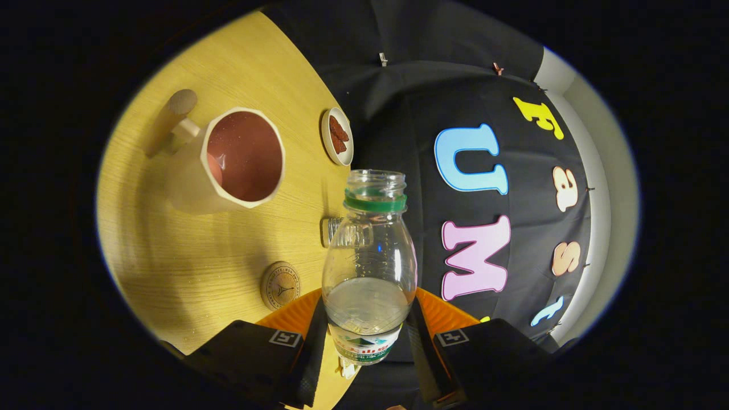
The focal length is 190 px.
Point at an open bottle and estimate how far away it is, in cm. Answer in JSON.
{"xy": [369, 262], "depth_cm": 9.6}
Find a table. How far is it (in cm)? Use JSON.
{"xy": [228, 250], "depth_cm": 17.5}
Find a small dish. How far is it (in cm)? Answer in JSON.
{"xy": [337, 136], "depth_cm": 51.8}
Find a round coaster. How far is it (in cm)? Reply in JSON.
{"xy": [280, 285], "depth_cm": 25.2}
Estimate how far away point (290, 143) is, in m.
0.322
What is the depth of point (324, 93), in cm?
50.5
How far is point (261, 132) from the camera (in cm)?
11.4
